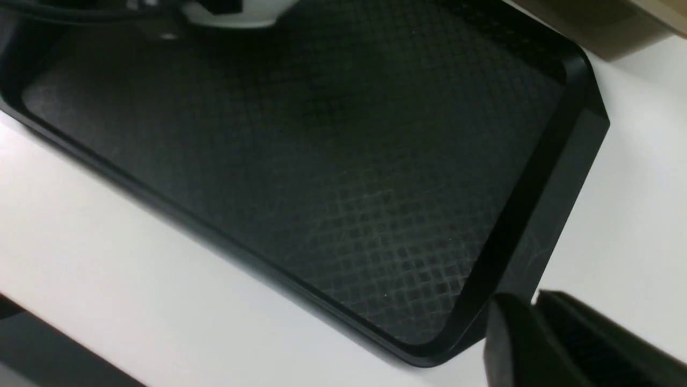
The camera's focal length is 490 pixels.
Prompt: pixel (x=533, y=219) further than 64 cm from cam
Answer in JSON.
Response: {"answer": false}

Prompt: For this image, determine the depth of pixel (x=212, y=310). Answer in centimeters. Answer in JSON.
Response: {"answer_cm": 33.3}

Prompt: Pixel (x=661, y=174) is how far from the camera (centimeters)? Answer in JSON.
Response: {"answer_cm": 41.0}

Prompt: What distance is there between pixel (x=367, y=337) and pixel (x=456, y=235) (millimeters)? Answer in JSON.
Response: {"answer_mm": 102}

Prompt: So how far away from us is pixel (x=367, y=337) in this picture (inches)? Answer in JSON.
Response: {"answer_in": 13.4}

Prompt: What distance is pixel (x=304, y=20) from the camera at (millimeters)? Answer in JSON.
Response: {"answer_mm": 407}

